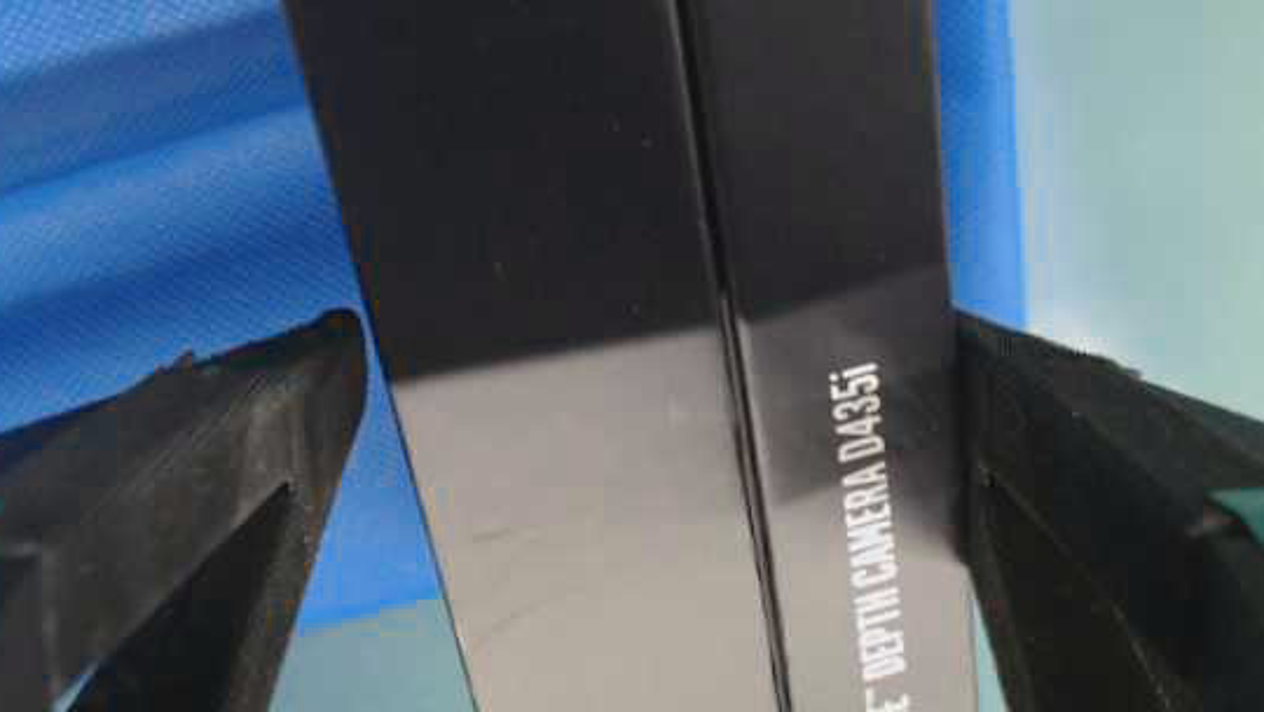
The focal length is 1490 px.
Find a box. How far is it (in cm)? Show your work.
Position in the image: (569, 207)
Edge pixels: (361, 284), (947, 244)
Span in pixels = sqrt((947 - 361)**2 + (284 - 244)**2) = 587 px
True span ~ 5.2 cm
Depth = focal length * true span / span in pixels = 1490 * 5.2 / 587 = 13.2 cm
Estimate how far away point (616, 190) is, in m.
0.13
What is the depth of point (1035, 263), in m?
0.24
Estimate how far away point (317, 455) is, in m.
0.16
